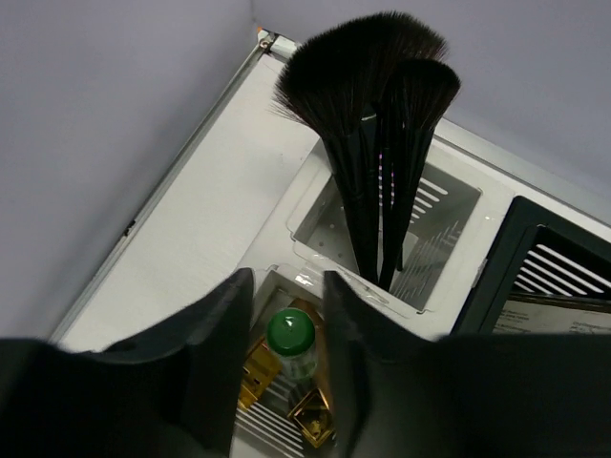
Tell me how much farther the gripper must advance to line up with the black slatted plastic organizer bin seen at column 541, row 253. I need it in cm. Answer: 4.4 cm.
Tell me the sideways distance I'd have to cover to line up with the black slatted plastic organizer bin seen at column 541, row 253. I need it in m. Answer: Right: 0.141 m.
